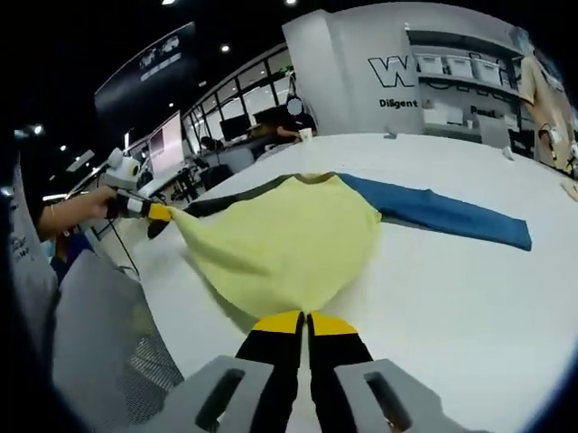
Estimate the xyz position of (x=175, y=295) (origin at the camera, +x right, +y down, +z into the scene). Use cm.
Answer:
(-21.0, 11.8, 26.0)

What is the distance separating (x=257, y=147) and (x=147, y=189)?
176.0 cm

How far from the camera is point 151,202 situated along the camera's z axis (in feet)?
0.954

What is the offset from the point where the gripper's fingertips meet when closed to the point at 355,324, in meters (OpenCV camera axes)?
(0.045, 0.045, 0.042)

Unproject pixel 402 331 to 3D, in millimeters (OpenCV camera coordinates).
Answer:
(100, 103, 146)

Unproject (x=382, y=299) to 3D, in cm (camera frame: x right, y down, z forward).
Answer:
(9.0, 8.1, 18.3)

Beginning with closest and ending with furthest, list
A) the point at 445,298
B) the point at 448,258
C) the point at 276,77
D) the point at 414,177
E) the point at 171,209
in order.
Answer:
the point at 445,298 < the point at 448,258 < the point at 171,209 < the point at 414,177 < the point at 276,77

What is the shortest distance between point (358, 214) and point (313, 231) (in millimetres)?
81

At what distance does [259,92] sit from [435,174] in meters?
4.144

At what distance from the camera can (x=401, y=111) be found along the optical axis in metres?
1.923

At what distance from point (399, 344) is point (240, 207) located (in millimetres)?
421

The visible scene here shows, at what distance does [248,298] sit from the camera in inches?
6.76

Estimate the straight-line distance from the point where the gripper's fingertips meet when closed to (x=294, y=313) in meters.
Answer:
0.029

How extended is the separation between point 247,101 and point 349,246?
452.2 centimetres

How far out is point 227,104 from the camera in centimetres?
386.2

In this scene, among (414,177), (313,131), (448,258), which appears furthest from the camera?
(313,131)

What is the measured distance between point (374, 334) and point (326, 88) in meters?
2.737

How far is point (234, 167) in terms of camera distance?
7.997ft

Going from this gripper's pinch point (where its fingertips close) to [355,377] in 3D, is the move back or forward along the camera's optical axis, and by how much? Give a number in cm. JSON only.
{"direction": "back", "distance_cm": 7.9}

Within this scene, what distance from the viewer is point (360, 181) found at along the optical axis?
1.359ft

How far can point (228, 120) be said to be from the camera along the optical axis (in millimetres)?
2542

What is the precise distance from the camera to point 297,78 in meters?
2.131

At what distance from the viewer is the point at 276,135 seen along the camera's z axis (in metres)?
2.149

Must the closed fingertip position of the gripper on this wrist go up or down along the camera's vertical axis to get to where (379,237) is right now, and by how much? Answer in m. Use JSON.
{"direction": "up", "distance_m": 0.038}

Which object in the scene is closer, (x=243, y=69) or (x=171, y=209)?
(x=171, y=209)

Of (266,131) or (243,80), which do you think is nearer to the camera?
(266,131)

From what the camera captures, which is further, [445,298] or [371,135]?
[371,135]
